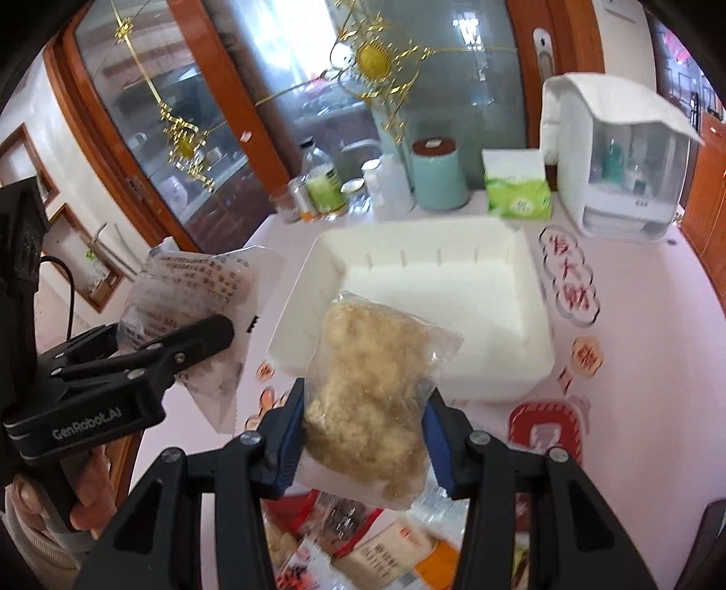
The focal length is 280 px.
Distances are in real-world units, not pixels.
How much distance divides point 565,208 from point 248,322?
606 millimetres

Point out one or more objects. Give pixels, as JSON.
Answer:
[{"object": "white bin", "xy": [454, 363]}]

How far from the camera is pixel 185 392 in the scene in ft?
1.438

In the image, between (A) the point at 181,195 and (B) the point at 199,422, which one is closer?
(B) the point at 199,422

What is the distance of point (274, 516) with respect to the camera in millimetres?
262

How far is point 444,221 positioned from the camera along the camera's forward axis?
376 millimetres

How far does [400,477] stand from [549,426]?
254 mm

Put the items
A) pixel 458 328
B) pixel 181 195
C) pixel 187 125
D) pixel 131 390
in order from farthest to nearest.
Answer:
1. pixel 181 195
2. pixel 187 125
3. pixel 458 328
4. pixel 131 390

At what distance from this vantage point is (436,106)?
0.447 m

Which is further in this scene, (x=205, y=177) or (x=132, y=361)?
(x=205, y=177)

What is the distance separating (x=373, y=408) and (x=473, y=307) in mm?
314

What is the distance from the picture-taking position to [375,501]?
0.327 ft

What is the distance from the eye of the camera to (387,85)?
1.393 feet

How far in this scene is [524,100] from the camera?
369 mm

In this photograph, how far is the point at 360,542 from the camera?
227 mm

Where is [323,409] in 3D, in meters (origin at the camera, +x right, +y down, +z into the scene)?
(-0.015, 0.036, 0.099)

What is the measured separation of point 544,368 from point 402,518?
0.684 ft

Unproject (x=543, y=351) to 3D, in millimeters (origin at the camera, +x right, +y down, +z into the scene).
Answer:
(181, 39, 237)
